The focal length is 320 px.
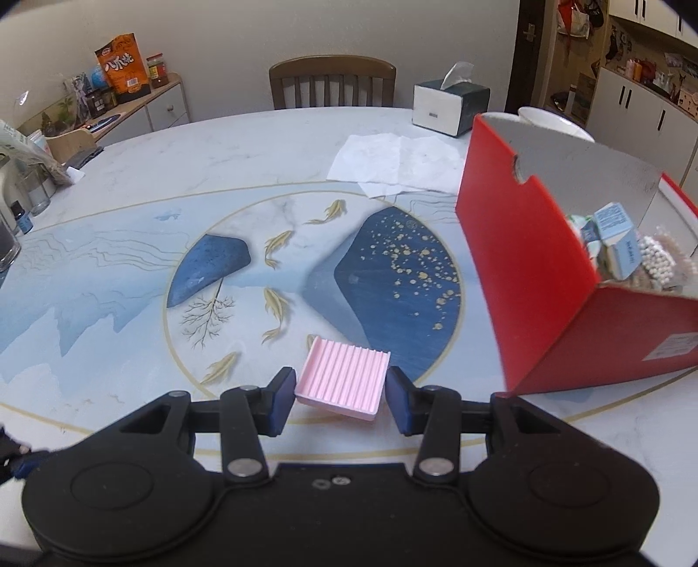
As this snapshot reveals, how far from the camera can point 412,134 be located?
45.5 cm

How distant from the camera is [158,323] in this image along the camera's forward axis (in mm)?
230

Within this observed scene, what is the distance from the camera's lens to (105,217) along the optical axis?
343 mm

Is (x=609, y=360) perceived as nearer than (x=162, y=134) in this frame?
Yes

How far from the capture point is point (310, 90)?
1.03 m

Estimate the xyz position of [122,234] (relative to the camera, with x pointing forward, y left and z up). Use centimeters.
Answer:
(31.2, 25.7, 7.4)

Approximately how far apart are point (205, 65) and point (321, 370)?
1.28 m

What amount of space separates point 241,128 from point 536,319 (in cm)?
54.0

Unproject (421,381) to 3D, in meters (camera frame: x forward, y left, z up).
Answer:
(0.199, -0.051, -0.053)

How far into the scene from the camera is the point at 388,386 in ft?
0.43

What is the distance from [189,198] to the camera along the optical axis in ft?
1.14

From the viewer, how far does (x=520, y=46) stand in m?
1.85

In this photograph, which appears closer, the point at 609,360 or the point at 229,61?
the point at 609,360

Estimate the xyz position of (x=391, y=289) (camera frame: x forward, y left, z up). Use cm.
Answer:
(24.9, -3.8, 0.7)

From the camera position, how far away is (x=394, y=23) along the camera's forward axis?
828mm

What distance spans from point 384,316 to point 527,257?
108 mm

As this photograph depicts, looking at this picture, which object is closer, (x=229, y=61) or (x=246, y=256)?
(x=246, y=256)

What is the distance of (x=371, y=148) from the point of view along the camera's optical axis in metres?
0.41

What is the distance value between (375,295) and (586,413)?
0.18 metres

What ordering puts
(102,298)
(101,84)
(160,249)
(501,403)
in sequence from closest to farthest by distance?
(501,403) < (102,298) < (160,249) < (101,84)

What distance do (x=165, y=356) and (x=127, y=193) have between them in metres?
0.31

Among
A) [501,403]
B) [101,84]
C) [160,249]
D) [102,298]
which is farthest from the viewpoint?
[101,84]

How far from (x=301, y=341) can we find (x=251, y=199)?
0.641 feet
